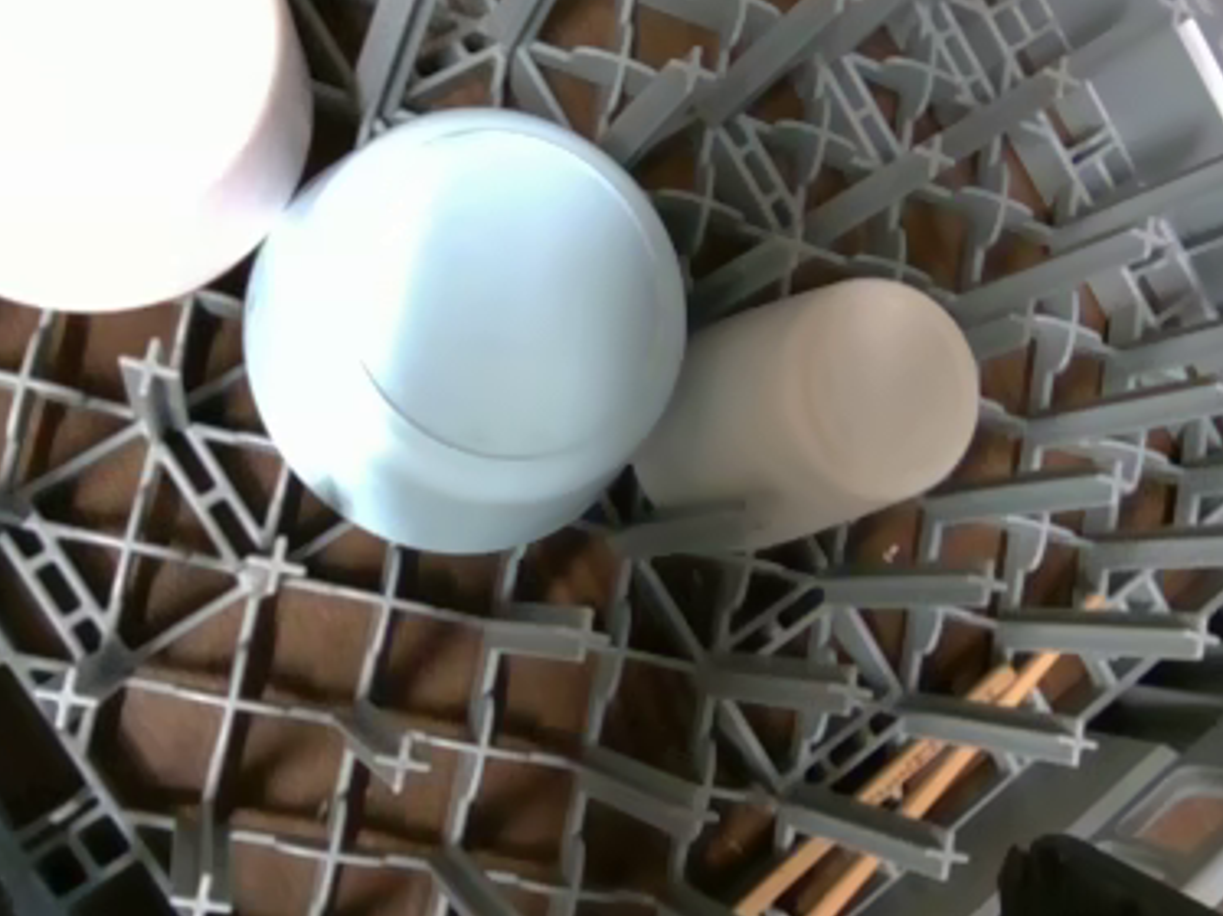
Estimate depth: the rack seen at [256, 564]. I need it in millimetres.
That's 312mm.
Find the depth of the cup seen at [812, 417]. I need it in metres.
I'd say 0.265m.
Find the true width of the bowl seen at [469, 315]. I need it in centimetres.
It measures about 11.2cm.
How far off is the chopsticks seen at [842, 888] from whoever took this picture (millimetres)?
348mm from the camera.
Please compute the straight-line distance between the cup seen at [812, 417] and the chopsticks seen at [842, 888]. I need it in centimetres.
Roughly 17.1cm in a straight line.
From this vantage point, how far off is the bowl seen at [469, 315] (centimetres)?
25.2cm.
